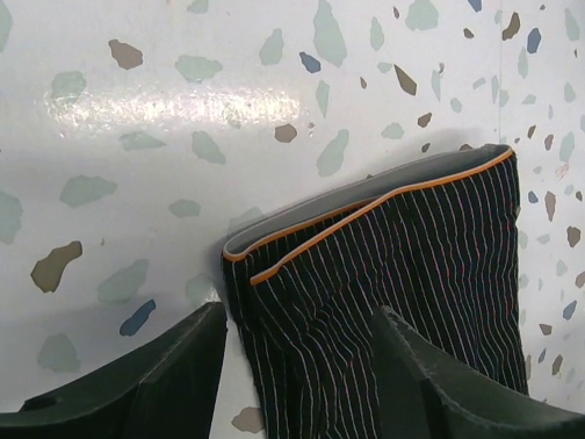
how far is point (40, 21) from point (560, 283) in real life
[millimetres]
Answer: Just about 332 millimeters.
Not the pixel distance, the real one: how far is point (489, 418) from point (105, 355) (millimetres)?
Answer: Roughly 145 millimeters.
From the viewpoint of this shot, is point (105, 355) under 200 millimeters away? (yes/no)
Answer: Yes
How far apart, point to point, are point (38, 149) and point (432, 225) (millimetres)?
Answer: Around 157 millimeters, point to point.
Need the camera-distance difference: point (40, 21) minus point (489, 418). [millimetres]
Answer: By about 87 millimeters.
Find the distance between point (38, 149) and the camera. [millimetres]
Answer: The camera is 151 millimeters from point (38, 149).
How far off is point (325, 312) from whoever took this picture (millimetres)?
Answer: The depth is 197 millimeters.
